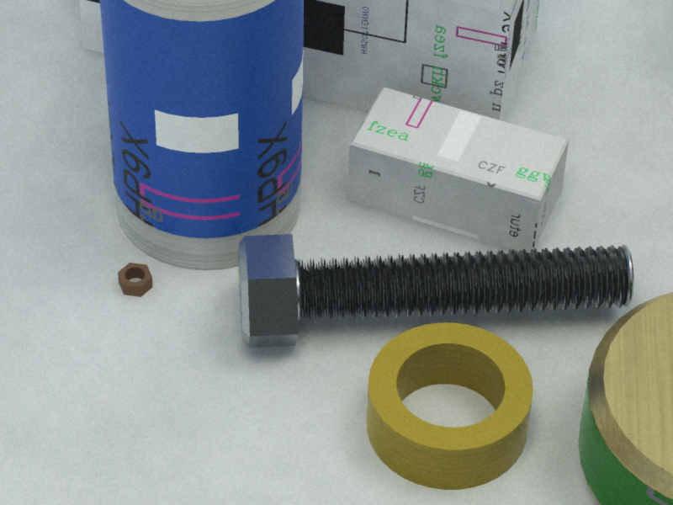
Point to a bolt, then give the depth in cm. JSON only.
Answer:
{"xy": [418, 284], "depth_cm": 65.7}

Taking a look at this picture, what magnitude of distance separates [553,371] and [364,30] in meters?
0.134

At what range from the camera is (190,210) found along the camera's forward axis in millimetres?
667

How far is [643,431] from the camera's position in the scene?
1.973ft

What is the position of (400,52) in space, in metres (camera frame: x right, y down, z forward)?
(0.021, -0.066, 0.715)

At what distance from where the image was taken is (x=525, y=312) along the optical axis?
26.69 inches

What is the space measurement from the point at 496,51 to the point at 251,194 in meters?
0.098

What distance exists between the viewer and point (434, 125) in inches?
27.41

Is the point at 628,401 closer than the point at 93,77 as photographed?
Yes

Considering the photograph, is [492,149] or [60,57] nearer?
[492,149]

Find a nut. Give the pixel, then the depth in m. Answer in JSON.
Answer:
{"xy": [132, 273], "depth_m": 0.683}

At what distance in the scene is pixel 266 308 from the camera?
64.6 centimetres

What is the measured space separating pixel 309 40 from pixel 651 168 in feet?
0.403

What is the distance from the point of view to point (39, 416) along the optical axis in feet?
2.117

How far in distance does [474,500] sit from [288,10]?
0.153 m

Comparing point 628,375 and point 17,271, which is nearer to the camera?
point 628,375

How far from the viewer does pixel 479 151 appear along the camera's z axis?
0.689 meters

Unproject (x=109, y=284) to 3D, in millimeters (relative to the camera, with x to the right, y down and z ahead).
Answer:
(-72, 10, 682)

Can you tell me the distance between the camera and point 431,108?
0.702 meters
